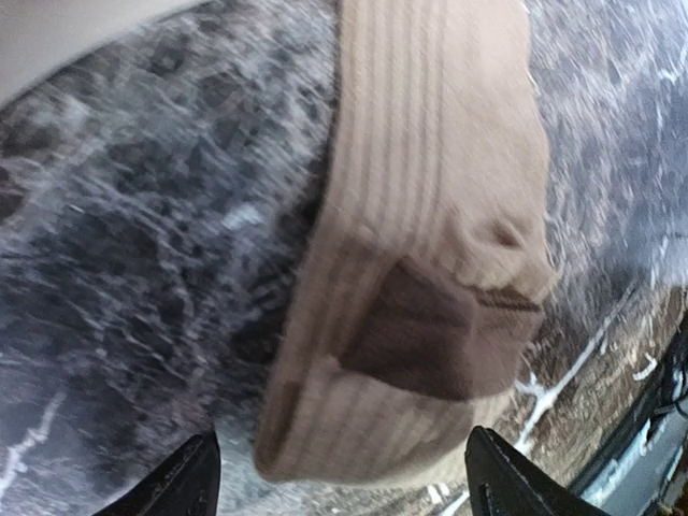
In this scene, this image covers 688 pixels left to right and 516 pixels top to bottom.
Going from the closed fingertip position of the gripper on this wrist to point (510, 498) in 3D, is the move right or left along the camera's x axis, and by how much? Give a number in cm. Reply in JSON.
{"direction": "right", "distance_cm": 3.7}

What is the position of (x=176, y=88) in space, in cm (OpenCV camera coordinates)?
(-3.8, -4.1, 7.8)

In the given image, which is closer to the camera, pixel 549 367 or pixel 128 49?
pixel 128 49

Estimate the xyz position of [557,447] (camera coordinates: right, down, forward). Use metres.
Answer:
(0.132, 0.112, 0.171)

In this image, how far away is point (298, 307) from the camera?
98mm

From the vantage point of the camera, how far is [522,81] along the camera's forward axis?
4.37 inches

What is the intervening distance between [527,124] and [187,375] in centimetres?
13.6

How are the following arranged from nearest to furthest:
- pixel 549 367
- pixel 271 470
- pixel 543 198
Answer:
pixel 271 470 → pixel 543 198 → pixel 549 367

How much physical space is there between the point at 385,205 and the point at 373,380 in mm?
49

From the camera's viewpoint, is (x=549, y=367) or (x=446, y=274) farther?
(x=549, y=367)

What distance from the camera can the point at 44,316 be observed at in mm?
73

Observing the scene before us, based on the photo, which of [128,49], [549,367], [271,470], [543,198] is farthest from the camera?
[549,367]

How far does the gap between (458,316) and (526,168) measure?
0.06 metres

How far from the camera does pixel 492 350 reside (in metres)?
0.10

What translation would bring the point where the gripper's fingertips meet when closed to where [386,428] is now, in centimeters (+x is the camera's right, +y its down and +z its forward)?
(1.2, -0.6, 0.5)

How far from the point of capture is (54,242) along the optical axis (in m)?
0.07

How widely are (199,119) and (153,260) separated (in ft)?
0.12

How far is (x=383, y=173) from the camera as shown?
0.10 m

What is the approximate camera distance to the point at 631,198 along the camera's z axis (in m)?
0.16

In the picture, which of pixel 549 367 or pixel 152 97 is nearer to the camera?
pixel 152 97

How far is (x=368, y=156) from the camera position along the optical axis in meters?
0.10

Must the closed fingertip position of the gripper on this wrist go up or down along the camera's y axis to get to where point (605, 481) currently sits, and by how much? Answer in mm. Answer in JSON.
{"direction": "down", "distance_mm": 143}

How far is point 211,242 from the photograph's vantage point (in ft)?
0.29

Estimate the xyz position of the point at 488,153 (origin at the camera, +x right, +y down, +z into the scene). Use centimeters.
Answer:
(4.9, -3.4, 10.8)

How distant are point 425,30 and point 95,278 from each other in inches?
4.53

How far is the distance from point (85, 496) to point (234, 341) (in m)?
0.08

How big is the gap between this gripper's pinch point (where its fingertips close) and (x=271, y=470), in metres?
0.02
